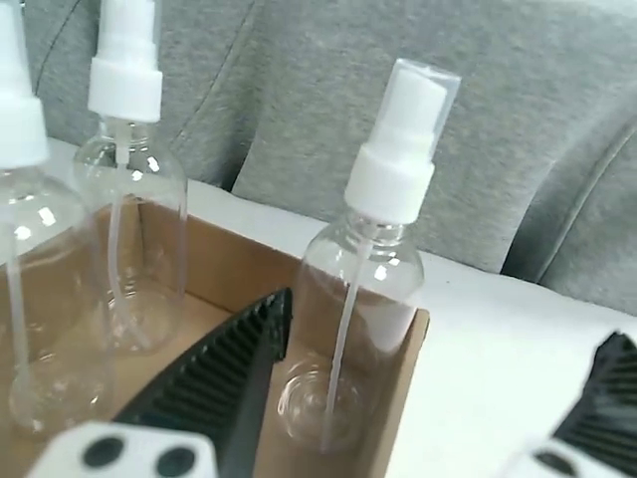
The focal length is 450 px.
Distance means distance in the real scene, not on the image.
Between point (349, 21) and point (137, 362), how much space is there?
0.720ft

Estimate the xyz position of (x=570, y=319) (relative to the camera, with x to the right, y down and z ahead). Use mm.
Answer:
(166, 54, 307)

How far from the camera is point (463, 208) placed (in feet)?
0.987

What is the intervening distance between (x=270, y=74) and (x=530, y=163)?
177mm

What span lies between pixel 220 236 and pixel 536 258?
231 mm

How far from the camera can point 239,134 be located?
0.351m

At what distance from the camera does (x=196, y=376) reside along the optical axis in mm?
93

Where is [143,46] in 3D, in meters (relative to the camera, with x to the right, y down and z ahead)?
(-0.064, -0.067, 0.157)

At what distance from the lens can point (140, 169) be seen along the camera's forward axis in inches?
6.72

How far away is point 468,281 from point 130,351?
0.231 m

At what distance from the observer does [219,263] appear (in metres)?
0.238

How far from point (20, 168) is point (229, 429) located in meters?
0.103

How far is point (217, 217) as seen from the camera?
0.339 metres

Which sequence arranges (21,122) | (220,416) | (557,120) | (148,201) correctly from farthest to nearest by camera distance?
(557,120)
(148,201)
(21,122)
(220,416)

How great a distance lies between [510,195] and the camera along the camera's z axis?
280 mm

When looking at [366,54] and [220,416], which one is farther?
[366,54]

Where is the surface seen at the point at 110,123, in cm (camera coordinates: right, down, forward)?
(-7.8, -4.2, 16.2)

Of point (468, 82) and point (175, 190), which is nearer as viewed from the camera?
point (175, 190)

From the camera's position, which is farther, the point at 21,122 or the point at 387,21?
the point at 387,21

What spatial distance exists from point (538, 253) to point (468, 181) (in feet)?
0.287

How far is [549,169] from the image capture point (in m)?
0.268

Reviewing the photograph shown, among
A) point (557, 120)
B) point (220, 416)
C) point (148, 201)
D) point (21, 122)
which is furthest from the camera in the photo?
point (557, 120)

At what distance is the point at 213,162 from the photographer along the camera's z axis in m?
0.373
